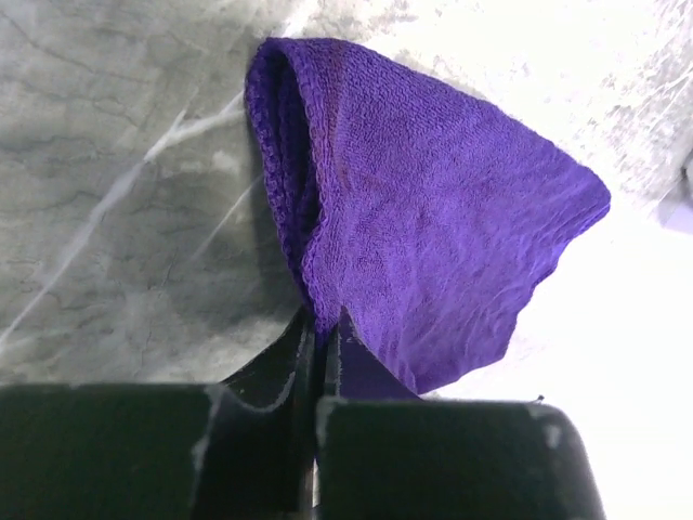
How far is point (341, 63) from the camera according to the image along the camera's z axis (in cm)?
11.3

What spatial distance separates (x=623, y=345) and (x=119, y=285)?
2.397 feet

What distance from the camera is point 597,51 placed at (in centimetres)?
21.9

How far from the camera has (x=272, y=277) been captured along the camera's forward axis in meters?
0.152

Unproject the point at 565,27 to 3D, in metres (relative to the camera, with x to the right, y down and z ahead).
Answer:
(0.099, -0.105, 0.188)

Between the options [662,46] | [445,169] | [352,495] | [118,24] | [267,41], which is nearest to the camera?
[352,495]

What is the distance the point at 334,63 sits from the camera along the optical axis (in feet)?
0.366

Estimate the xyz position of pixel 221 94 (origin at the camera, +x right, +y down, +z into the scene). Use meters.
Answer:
(-0.031, -0.042, 0.106)

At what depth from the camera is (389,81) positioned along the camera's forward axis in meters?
0.126

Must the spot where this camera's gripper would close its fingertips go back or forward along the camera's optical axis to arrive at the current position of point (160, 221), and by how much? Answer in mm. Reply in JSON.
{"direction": "back", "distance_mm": 36}

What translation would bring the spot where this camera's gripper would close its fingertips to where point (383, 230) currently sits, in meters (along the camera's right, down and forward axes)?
(0.021, -0.030, 0.016)

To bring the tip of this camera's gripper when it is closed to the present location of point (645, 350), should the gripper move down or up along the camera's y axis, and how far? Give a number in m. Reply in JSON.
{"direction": "down", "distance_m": 0.116}

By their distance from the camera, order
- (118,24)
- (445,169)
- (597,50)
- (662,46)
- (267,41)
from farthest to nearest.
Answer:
1. (662,46)
2. (597,50)
3. (445,169)
4. (267,41)
5. (118,24)

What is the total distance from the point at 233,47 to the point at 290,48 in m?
0.014

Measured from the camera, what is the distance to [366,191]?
0.483ft

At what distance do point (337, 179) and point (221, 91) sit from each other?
4.1cm

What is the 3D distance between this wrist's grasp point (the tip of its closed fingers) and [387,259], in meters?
0.041

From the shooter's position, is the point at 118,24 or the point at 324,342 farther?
the point at 324,342

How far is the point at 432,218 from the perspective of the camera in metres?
0.187

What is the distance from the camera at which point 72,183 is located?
9.5 centimetres

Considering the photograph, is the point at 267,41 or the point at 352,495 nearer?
the point at 352,495

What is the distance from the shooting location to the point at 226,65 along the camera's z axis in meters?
0.103

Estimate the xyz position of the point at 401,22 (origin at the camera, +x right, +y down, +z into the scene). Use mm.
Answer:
(17, -74, 129)

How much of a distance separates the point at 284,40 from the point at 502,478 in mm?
107

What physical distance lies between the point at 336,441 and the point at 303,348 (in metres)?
0.071

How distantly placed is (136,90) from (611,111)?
0.951 ft
